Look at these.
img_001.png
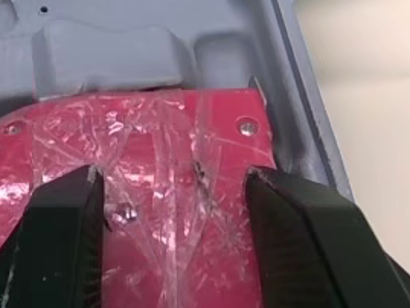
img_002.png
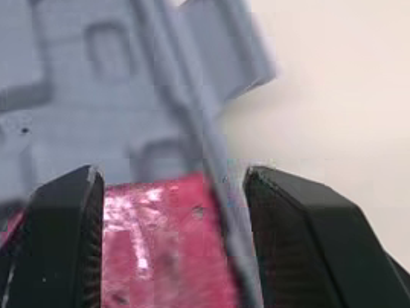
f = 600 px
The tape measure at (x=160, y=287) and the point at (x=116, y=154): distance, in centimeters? 4.0 centimetres.
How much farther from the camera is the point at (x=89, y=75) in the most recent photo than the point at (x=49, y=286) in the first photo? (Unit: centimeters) 12.5 centimetres.
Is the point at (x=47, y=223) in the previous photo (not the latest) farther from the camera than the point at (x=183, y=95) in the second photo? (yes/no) No.
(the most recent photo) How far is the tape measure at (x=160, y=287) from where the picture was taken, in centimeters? 14.8 centimetres.
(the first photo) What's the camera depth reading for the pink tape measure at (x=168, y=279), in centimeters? 9.7 centimetres.
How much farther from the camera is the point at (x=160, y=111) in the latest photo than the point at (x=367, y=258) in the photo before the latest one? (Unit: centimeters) 11.5 centimetres.
